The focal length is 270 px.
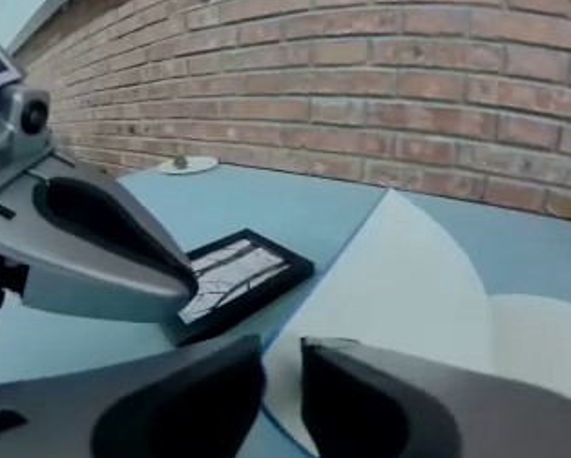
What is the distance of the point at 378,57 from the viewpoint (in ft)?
1.445

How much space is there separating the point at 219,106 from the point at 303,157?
264 mm

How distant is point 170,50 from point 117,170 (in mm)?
568

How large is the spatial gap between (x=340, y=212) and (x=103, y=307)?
0.375 meters

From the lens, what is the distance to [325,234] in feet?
1.218

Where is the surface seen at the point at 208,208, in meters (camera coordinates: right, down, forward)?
(-0.130, -0.033, 0.454)

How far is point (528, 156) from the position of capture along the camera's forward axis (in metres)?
0.385

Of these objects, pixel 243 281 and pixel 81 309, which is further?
pixel 243 281

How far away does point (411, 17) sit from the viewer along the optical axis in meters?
0.382

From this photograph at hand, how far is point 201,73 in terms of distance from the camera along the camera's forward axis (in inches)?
24.89

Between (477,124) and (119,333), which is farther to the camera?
(477,124)

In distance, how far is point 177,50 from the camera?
0.634 meters

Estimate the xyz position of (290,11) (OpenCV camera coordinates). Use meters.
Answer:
(0.013, -0.451, 0.470)

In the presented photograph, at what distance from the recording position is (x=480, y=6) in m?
0.319

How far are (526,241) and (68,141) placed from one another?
1.762 m

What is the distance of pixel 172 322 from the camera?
21.0 cm

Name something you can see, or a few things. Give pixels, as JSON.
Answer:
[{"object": "notebook", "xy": [553, 351]}]

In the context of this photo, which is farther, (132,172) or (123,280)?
(132,172)
